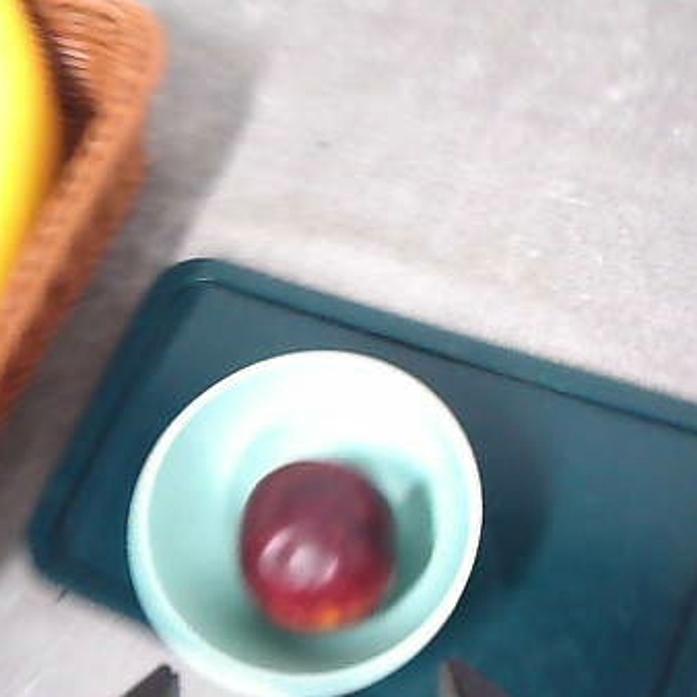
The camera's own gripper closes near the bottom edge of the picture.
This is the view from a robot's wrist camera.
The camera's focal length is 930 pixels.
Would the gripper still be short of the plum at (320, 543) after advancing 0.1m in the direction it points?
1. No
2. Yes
2
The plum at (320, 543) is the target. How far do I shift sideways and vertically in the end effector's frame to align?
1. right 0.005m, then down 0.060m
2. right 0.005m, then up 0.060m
1
